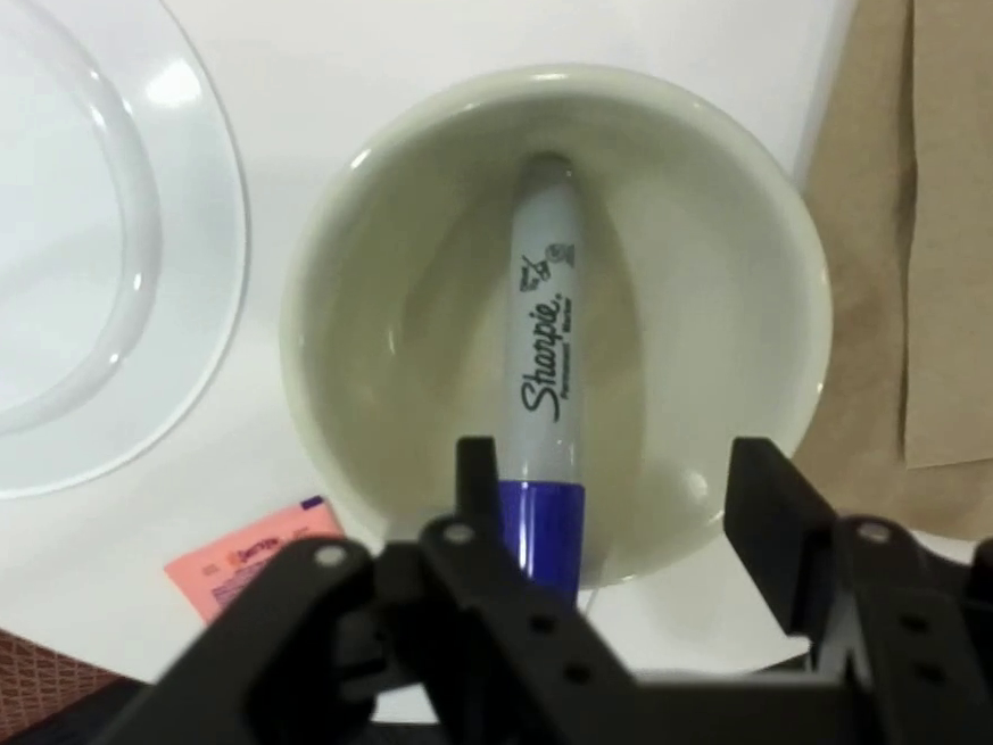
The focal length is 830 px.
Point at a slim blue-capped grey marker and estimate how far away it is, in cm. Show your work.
Pixel: (541, 371)
Edge pixels: (507, 381), (576, 380)
Span in the image = √((576 - 507)² + (381 - 380)²) = 69 px
True span ≈ 1.8 cm
Depth = focal length × true span / span in the image = 830 × 1.8 / 69 = 21.7 cm
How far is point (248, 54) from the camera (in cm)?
23.1
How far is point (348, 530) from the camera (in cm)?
29.4
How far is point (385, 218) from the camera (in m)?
0.211
